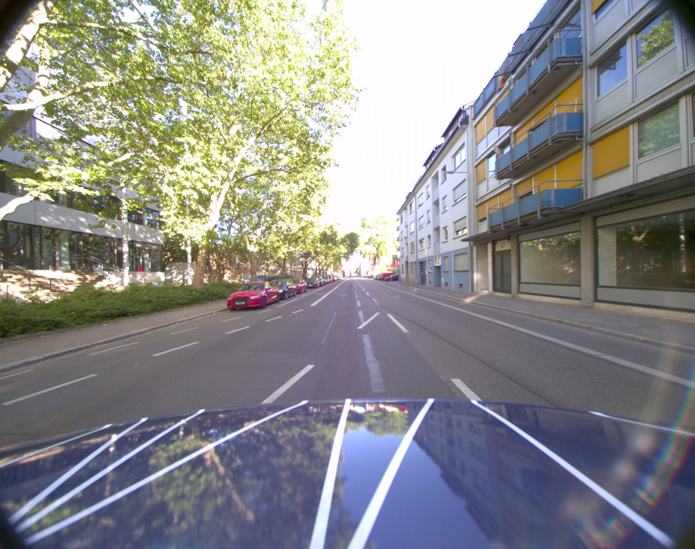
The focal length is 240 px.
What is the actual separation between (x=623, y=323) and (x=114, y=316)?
54.9 ft

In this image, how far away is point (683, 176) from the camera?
5.68 metres

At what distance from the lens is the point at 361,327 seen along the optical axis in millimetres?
7796

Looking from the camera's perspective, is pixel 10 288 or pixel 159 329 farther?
pixel 10 288

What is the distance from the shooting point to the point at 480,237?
1469 cm

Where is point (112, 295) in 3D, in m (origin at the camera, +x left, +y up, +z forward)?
(9.97, -0.76, 10.29)

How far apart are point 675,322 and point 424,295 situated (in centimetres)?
1308

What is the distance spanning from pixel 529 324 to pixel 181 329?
12089 mm

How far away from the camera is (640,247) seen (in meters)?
12.7

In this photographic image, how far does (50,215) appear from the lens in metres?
17.4

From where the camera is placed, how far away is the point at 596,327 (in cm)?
687

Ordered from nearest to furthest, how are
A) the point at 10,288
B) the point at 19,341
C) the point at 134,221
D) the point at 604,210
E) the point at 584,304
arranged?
the point at 19,341 → the point at 604,210 → the point at 584,304 → the point at 10,288 → the point at 134,221

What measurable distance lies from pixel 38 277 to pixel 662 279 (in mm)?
33152

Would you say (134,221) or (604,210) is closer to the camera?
(604,210)

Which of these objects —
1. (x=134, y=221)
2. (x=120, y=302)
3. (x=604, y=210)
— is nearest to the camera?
(x=604, y=210)

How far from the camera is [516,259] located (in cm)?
1286

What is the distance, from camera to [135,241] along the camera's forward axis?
24.4 metres

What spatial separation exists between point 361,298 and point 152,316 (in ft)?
37.7

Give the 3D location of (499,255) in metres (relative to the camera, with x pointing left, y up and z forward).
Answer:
(-8.83, 1.29, 14.34)

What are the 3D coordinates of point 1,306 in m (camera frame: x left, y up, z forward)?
(9.04, -0.77, 6.35)

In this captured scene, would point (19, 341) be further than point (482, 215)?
No

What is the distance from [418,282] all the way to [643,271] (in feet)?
67.9

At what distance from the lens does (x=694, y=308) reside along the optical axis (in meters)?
6.27
